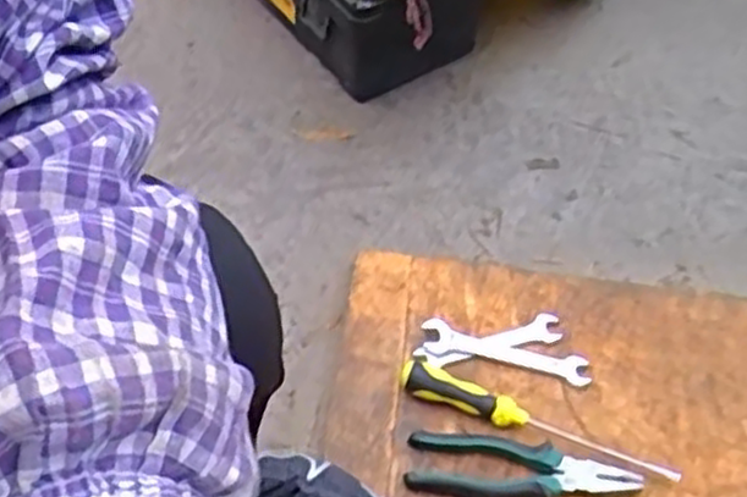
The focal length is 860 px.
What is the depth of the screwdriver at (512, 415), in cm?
77.7
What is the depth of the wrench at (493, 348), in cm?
83.7
